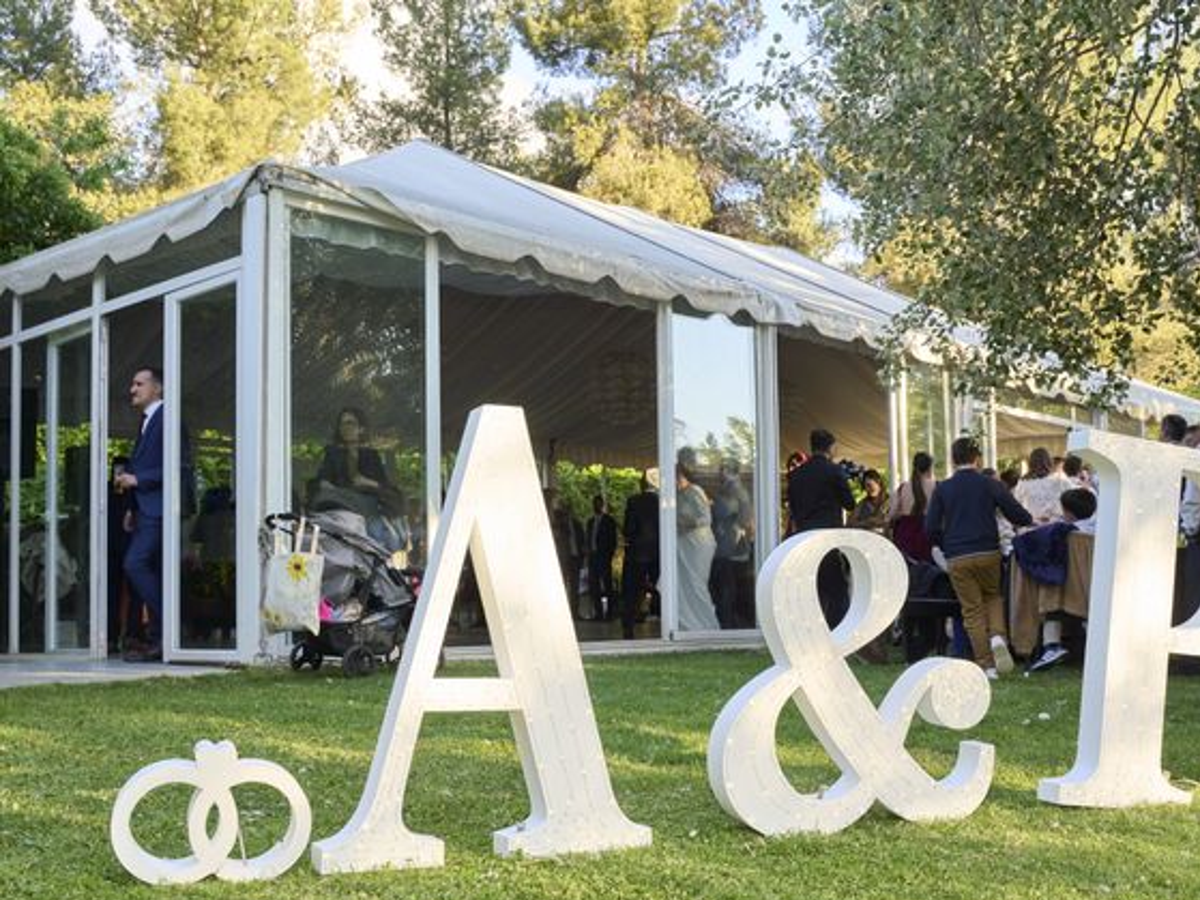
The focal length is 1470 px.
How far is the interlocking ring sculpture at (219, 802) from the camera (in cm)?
288.7
